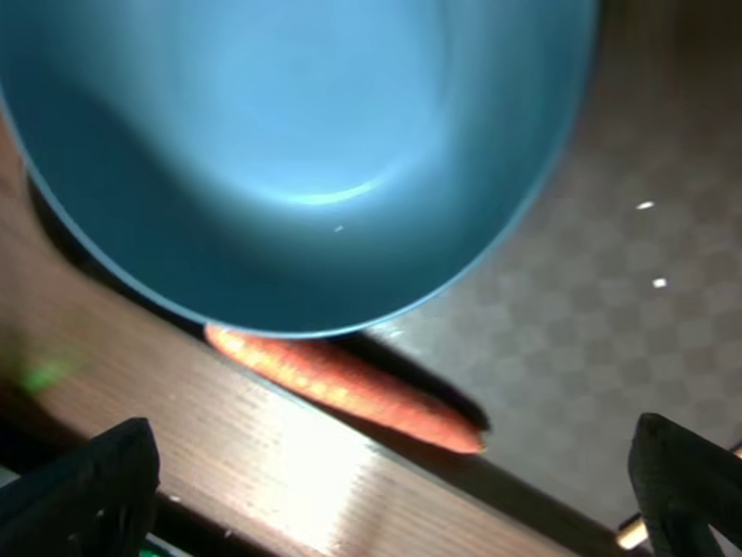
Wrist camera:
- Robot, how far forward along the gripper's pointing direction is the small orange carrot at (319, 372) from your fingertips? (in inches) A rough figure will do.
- Around 4 inches to go.
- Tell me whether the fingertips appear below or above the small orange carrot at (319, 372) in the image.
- The fingertips appear below the small orange carrot at (319, 372) in the image.
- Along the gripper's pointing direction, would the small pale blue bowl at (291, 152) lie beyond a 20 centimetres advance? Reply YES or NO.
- NO.
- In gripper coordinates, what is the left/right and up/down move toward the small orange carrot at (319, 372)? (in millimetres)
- You'd move 28 millimetres left and 57 millimetres down.
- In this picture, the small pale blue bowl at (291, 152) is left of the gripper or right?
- Left, I think.
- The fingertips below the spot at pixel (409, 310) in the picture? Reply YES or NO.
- YES.
